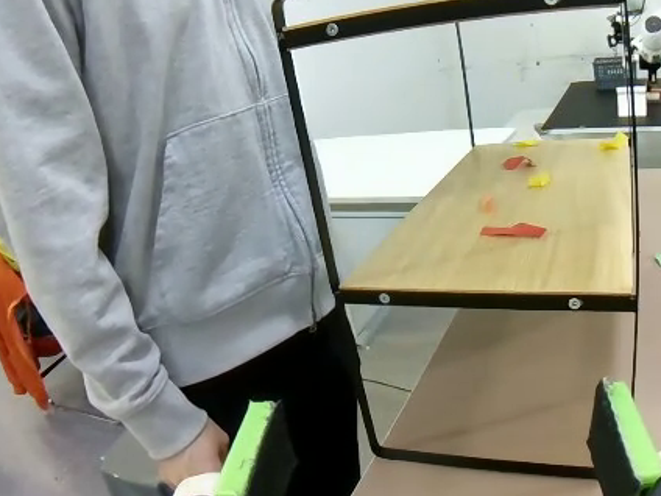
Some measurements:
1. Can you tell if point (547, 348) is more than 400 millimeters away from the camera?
Yes.
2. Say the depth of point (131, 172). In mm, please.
512 millimeters.
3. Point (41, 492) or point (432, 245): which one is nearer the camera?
Point (432, 245).
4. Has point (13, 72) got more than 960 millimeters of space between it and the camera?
No.
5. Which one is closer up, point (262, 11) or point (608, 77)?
Point (262, 11).
